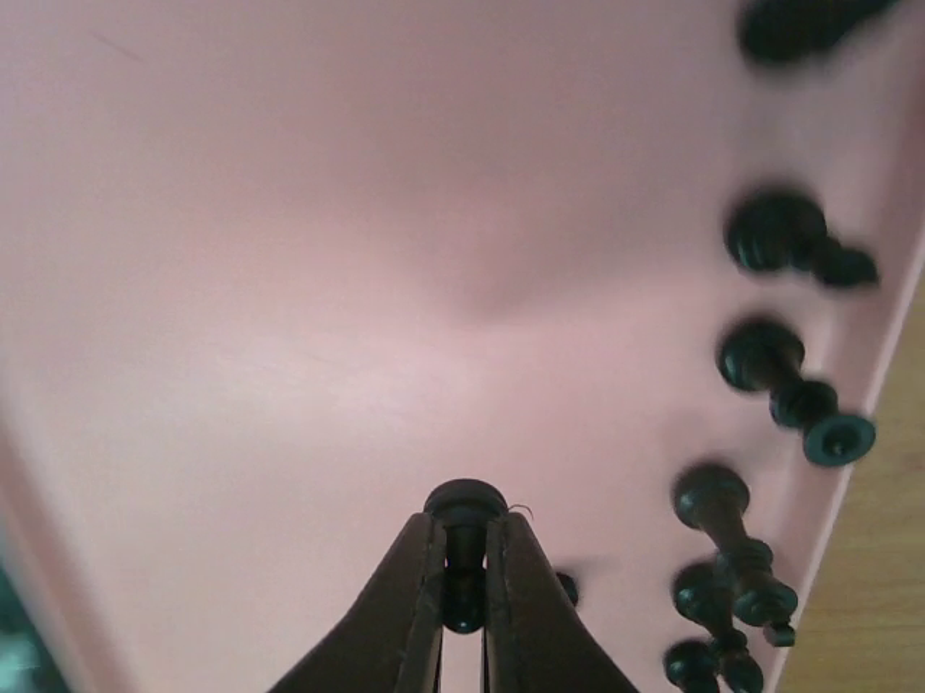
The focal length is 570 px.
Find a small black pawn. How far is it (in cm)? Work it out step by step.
Position in the image: (759, 357)
Endpoints: (733, 330), (859, 456)
Size in the image = √((859 - 733)² + (456 - 330)²) = 178 px
Real size ≈ 3.9 cm
Depth = focal length · real size / size in the image = 570 · 3.9 / 178 = 12.5 cm
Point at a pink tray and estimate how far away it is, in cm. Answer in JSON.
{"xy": [349, 256], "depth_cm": 13.0}
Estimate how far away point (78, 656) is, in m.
0.179
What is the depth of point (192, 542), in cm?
17.0
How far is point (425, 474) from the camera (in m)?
0.156
